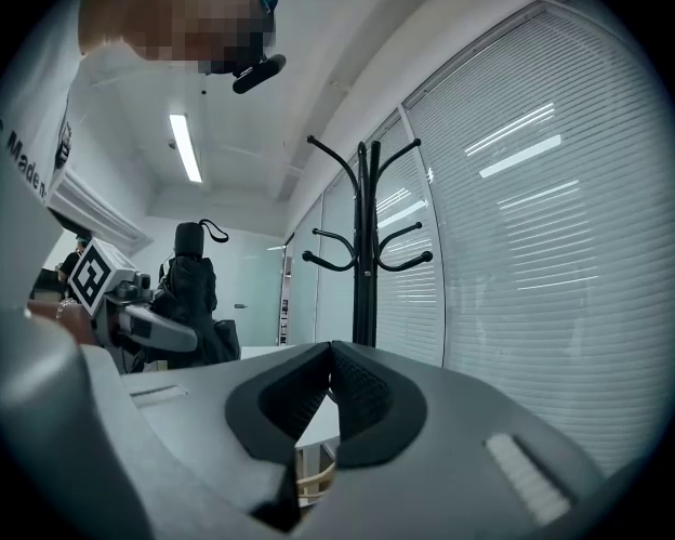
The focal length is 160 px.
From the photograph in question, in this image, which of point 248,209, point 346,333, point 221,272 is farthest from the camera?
point 248,209

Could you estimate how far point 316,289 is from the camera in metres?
1.529

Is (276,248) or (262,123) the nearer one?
(262,123)

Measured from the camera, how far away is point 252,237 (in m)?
3.143

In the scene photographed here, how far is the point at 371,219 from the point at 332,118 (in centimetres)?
249.3

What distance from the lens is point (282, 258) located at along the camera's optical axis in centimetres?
339.6

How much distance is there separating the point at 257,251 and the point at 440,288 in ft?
10.882

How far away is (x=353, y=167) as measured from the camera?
125.2 cm

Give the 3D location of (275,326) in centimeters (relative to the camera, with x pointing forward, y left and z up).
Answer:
(310.2, 125.2, -114.5)

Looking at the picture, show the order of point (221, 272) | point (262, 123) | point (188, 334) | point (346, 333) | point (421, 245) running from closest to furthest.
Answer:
point (188, 334), point (421, 245), point (346, 333), point (262, 123), point (221, 272)

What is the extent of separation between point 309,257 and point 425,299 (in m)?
0.533

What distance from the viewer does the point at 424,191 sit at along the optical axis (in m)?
0.652

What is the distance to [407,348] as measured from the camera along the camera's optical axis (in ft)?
2.168

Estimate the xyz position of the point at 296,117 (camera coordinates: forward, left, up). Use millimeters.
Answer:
(1589, 517, 1956)

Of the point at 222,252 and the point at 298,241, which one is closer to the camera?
the point at 298,241

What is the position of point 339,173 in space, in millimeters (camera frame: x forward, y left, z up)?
(1413, -17, 915)

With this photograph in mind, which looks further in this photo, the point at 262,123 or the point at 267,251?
the point at 267,251

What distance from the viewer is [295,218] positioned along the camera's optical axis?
2.678m

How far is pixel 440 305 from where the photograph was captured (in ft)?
1.843

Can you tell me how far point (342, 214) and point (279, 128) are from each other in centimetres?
188.5

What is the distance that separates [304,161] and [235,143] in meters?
1.209

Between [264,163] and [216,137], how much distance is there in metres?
0.929

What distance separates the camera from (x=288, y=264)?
3347 mm
